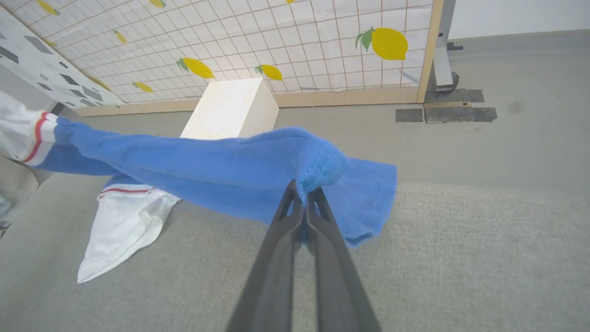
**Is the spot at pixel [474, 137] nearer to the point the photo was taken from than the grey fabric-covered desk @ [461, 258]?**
no

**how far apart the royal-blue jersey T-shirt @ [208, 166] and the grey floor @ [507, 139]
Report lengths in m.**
0.676 metres

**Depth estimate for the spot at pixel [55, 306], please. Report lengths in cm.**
25.5 centimetres

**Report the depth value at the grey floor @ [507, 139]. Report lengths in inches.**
20.7 inches

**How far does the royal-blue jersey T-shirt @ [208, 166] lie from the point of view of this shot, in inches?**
6.2 inches

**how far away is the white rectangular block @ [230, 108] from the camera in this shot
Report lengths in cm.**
70.0 centimetres

